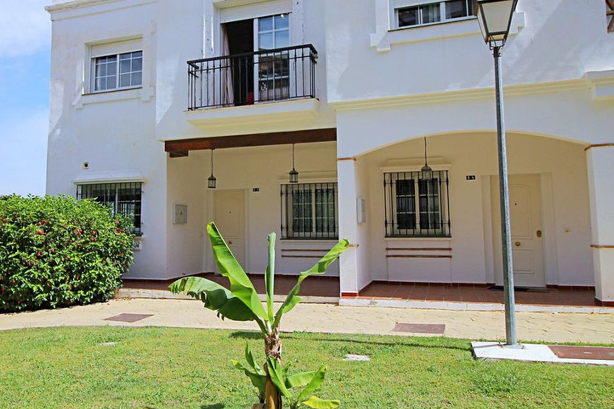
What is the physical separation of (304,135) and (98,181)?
562 cm

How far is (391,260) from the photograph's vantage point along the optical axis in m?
12.8

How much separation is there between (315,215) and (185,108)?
434 cm

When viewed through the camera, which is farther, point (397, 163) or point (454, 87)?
point (397, 163)

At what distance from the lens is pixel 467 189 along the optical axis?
12448mm

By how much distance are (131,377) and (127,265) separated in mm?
7004

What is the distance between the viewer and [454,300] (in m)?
10.2

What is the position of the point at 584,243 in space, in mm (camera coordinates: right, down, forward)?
(5613, 784, 11682)

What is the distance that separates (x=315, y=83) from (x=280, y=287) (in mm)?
4547

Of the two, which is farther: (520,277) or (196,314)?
(520,277)

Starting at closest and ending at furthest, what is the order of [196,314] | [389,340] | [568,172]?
1. [389,340]
2. [196,314]
3. [568,172]

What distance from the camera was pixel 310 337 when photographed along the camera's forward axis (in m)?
7.06

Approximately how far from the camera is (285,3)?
11735 mm

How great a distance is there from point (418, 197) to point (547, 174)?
105 inches

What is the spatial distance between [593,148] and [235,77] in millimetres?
7232

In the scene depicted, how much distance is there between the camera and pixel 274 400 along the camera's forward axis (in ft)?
11.7

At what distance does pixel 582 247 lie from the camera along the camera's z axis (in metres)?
11.7

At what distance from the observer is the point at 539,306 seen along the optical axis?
946 centimetres

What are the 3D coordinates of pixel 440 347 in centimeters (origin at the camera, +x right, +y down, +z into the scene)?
(152, 167, 651)

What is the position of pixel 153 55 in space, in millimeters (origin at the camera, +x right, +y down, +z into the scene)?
(-3898, -3792, 12839)

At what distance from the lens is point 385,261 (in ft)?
42.0

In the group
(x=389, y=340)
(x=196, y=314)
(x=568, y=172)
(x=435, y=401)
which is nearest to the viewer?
(x=435, y=401)

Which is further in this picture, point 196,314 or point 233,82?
point 233,82
